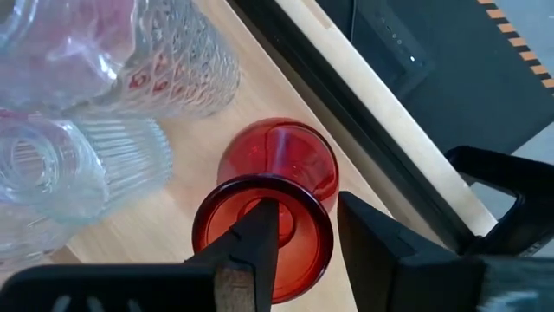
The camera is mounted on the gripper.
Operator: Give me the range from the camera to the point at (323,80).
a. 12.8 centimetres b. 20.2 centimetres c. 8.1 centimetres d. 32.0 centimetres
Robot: b
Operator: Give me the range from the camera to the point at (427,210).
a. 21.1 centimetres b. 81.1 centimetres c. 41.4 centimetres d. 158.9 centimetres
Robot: a
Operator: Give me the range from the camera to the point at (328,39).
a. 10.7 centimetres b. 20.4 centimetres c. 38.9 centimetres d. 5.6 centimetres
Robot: b
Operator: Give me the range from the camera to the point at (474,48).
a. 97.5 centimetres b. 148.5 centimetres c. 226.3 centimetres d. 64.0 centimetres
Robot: a
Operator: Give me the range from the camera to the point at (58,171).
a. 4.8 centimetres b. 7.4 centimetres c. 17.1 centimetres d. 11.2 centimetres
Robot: d
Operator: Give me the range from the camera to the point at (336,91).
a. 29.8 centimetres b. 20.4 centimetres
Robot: b
